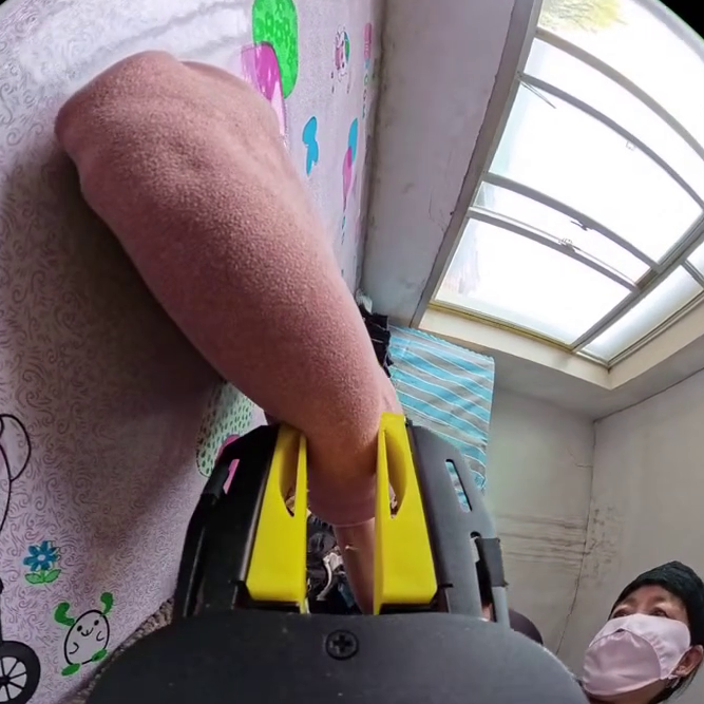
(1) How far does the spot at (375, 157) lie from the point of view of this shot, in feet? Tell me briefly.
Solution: Depth: 4.8 ft.
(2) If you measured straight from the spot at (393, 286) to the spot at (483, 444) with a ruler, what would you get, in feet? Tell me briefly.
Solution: Roughly 4.5 ft in a straight line.
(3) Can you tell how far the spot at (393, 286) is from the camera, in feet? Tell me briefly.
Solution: Somewhere near 7.6 ft.
